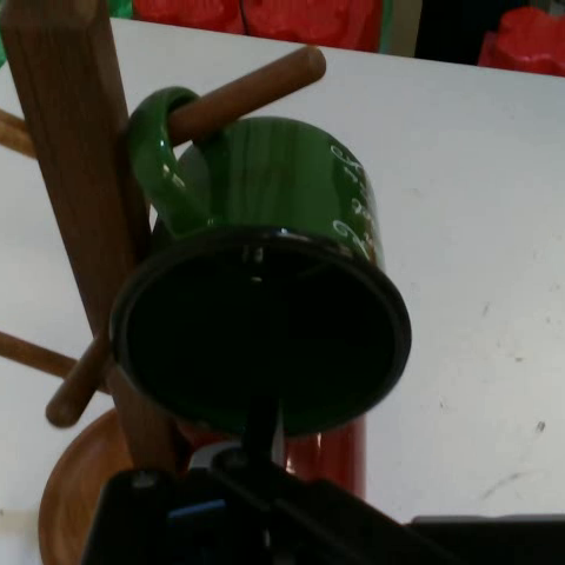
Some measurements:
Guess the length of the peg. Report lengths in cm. 4.6
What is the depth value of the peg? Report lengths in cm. 18.7
